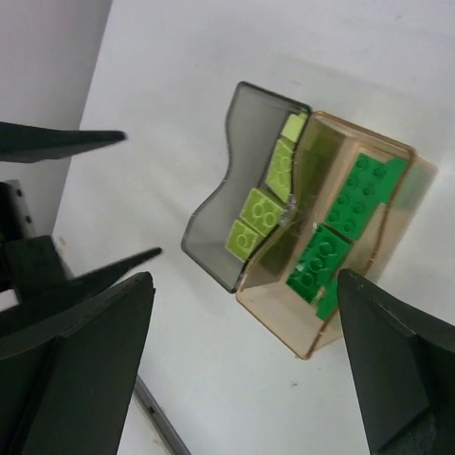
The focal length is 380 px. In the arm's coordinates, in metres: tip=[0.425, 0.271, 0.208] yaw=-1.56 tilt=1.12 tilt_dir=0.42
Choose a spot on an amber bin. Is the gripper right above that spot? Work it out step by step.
Amber bin: pixel (286, 305)
Spot straight below the gripper: (397, 271)
Error right in the image: about -0.089 m
Error up in the image: about -0.029 m
Image right, in the arm's axes = (cos(yaw), sin(yaw)) = (cos(-1.56), sin(-1.56)) = (0.011, -1.000)
Image up, in the arm's axes = (-sin(yaw), cos(yaw)) = (1.000, 0.011)
Move = error right * image right + error up * image up = -0.089 * (0.011, -1.000) + (-0.029) * (1.000, 0.011) = (-0.030, 0.089) m
Target = tip + move = (0.425, 0.271) + (-0.030, 0.089) = (0.395, 0.360) m
Length of the move = sqrt((-0.030)^2 + 0.089^2) = 0.094 m
Lined up (within 0.02 m)? 0.094 >= 0.02, so no
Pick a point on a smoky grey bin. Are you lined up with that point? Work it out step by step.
Smoky grey bin: pixel (210, 204)
Spot straight below the gripper: (397, 271)
Error right in the image: about -0.152 m
Error up in the image: about 0.062 m
Image right, in the arm's axes = (cos(yaw), sin(yaw)) = (cos(-1.56), sin(-1.56)) = (0.011, -1.000)
Image up, in the arm's axes = (-sin(yaw), cos(yaw)) = (1.000, 0.011)
Move = error right * image right + error up * image up = -0.152 * (0.011, -1.000) + 0.062 * (1.000, 0.011) = (0.060, 0.153) m
Target = tip + move = (0.425, 0.271) + (0.060, 0.153) = (0.485, 0.424) m
Length of the move = sqrt(0.060^2 + 0.153^2) = 0.164 m
Lined up (within 0.02 m)? 0.164 >= 0.02, so no
